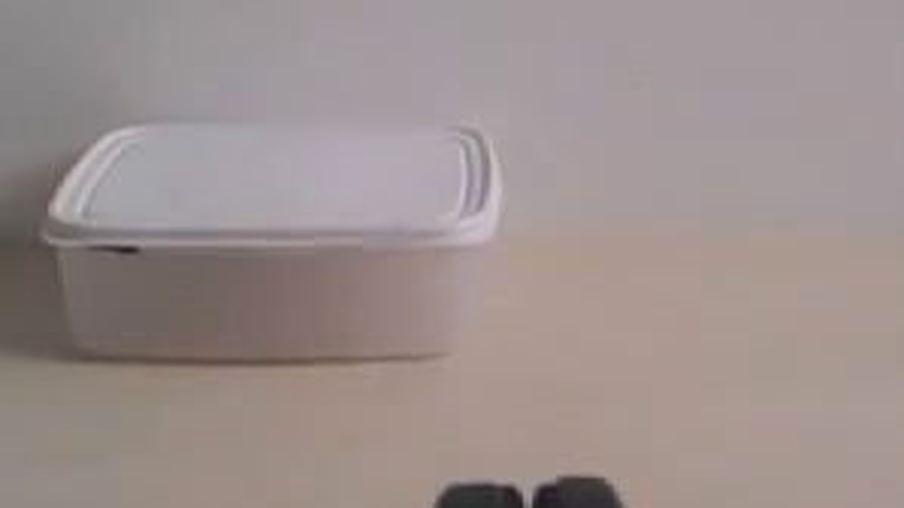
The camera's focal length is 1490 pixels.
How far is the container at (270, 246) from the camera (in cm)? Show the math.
True span ≈ 17.7 cm
Edges: (46, 243), (488, 243)
Span in pixels = 488 - 46 = 442 px
Distance = focal length × true span / span in pixels = 1490 × 17.7 / 442 = 59.7 cm
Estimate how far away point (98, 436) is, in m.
0.569
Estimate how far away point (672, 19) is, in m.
0.701
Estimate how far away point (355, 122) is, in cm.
72.0
